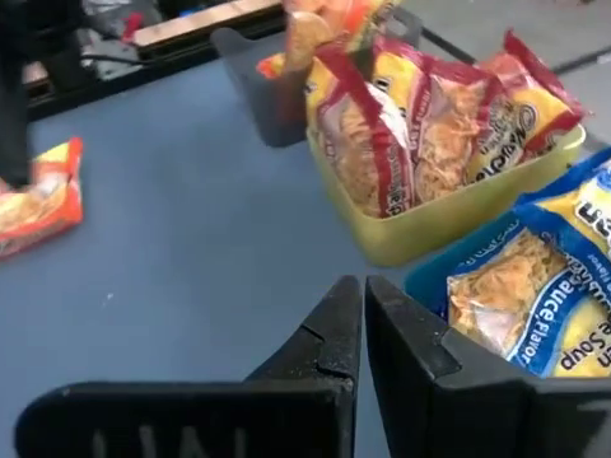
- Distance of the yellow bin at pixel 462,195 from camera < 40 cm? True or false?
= True.
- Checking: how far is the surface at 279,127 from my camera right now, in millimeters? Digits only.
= 414
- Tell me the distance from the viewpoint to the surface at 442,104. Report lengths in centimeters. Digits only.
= 29.0
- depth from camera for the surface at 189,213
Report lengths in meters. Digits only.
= 0.391
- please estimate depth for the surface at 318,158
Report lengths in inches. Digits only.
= 13.2
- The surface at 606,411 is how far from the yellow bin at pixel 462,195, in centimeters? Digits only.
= 25.7
